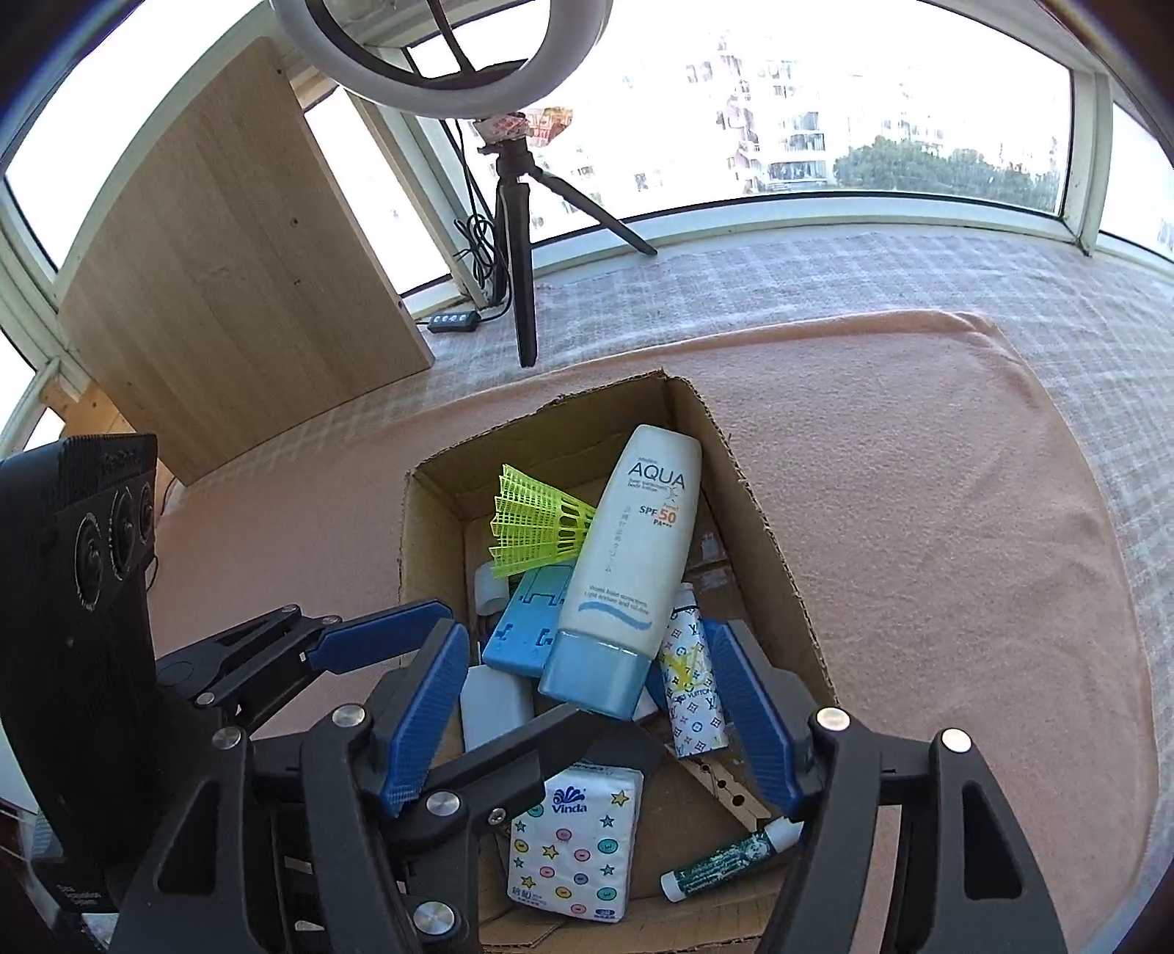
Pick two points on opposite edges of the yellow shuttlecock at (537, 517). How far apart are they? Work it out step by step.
True size ≈ 4.9 cm
Opposite edges: (516, 573), (550, 486)
Apparent size = √((550 − 516)² + (573 − 486)²) = 93 px
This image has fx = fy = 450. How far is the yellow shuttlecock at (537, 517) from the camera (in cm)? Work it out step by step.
Depth = focal length × true size ÷ apparent size = 450 × 4.9 ÷ 93 = 23.7 cm
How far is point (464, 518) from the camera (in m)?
0.292
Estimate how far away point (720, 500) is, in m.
0.223
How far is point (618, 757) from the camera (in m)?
0.180
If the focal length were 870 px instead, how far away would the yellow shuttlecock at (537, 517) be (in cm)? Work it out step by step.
Depth = focal length × true size ÷ apparent size = 870 × 4.9 ÷ 93 = 45.8 cm
